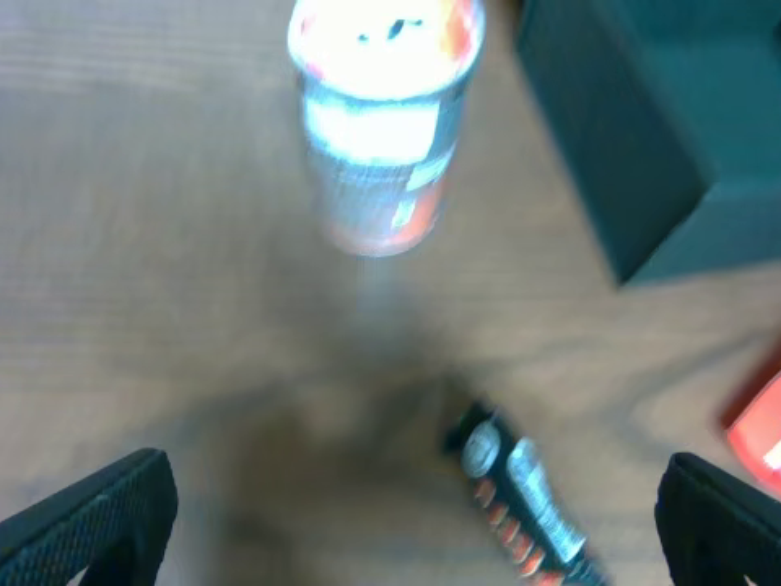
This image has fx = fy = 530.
- i need to know: does the box at (736, 108) go farther from the camera or closer to the camera when it's moved to the container at (384, 54)?
- closer
- So the gripper's too close to the container at (384, 54) — which way should it move in the image, up or down?
- down
- is the robot's hand on the left or right of the box at (736, 108) in this shot?
- left
- Going by the photo, to move the container at (384, 54) to where the box at (736, 108) is, would you go right or left?
- right
- With this view, which vertical direction should the gripper go to line up with the box at (736, 108)?
- up
